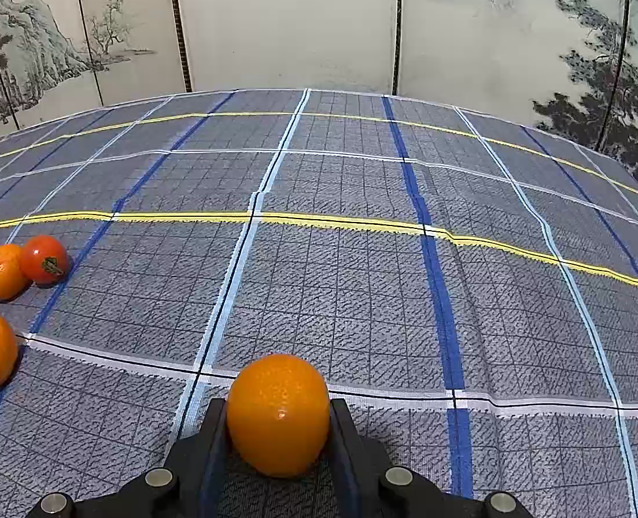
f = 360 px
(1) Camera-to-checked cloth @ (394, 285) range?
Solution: Close to 17.8 cm.
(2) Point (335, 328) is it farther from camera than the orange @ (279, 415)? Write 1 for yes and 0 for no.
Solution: 1
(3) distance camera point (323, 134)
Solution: Close to 33.1 cm.
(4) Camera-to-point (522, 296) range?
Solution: Looks like 17.6 cm.
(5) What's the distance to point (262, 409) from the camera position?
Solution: I'd estimate 9.2 cm.
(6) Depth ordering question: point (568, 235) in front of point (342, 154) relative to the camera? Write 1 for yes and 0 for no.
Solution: 1
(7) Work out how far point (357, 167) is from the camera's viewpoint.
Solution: Point (357, 167) sits about 27.6 cm away.
